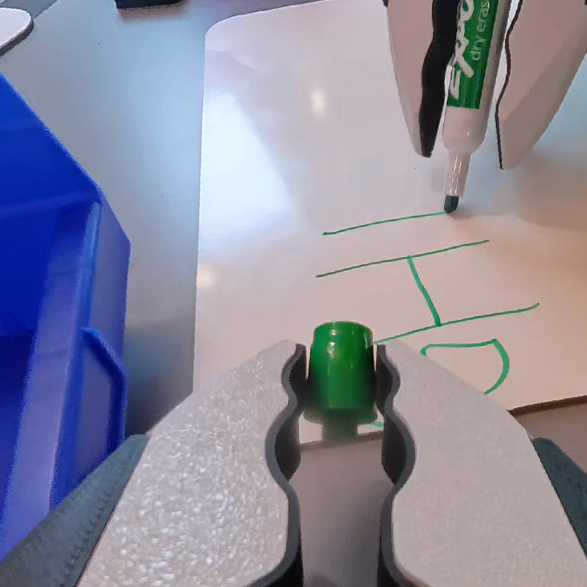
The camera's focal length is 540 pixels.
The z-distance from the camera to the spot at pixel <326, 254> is 233 millimeters.
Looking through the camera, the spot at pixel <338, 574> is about 144 millimeters away.
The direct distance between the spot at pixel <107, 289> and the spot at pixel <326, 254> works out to 90 millimeters.
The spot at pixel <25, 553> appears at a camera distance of 72 millimeters.
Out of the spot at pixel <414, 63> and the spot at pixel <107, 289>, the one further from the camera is the spot at pixel <414, 63>.
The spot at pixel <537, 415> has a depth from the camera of 166 millimeters.
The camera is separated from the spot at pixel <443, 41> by 224 millimeters.
